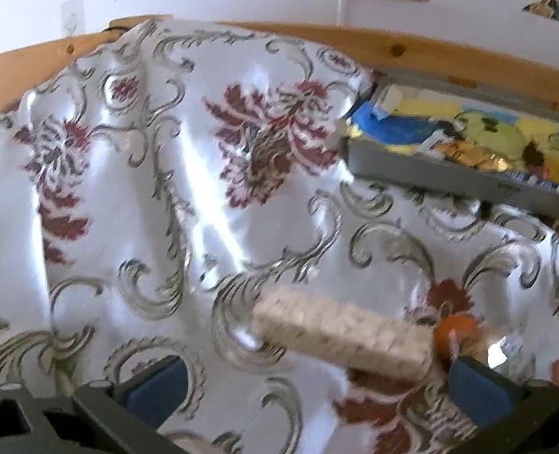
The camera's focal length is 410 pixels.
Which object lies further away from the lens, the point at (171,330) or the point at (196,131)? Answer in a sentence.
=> The point at (196,131) is the more distant one.
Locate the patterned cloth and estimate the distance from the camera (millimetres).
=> (106,186), 345 millimetres
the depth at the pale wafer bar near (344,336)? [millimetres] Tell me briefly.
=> Roughly 259 millimetres.
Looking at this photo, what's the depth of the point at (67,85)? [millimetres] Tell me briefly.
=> 374 millimetres, roughly.
